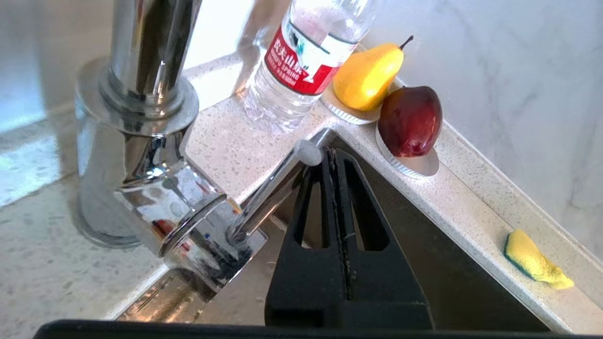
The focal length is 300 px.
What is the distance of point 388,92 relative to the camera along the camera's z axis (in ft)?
1.329

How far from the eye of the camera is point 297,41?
25.8 cm

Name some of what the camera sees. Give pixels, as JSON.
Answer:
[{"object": "tap lever", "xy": [274, 182]}]
